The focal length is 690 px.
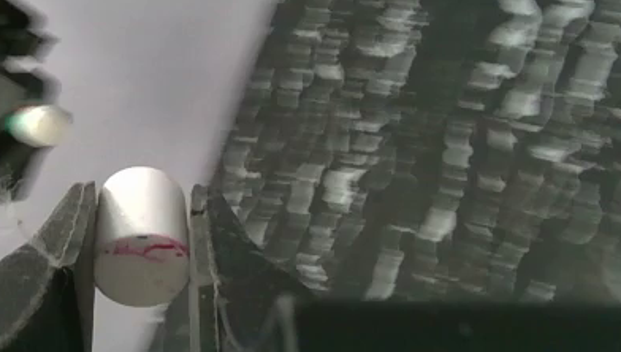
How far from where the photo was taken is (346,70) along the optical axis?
2.379ft

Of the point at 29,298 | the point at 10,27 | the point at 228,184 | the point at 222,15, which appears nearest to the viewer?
the point at 29,298

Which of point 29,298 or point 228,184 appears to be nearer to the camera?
point 29,298

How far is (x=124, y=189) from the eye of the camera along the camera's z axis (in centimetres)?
12.7

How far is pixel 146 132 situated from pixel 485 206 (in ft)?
1.535

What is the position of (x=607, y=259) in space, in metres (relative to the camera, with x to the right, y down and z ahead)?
(0.176, 0.049, 0.459)

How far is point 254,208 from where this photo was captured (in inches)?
30.29

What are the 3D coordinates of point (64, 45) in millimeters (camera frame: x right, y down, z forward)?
(-294, -156, 779)

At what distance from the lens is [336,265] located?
2.098 ft

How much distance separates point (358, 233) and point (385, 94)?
134 millimetres

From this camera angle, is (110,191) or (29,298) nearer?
(29,298)

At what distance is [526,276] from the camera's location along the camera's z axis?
19.51 inches

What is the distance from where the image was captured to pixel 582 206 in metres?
0.482

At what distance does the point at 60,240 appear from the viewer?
10.4cm

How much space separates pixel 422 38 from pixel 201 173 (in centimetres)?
36.9

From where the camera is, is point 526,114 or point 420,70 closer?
point 526,114

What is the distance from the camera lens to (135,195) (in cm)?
12.5

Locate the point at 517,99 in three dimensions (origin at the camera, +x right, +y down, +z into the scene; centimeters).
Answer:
(15.1, -5.9, 54.7)

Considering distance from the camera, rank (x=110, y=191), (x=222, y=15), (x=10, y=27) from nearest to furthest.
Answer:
(x=110, y=191)
(x=10, y=27)
(x=222, y=15)

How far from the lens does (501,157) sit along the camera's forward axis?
54.2 centimetres

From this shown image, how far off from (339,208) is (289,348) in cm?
62.7

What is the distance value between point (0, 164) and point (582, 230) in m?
0.365

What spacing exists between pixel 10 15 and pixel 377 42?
369 mm
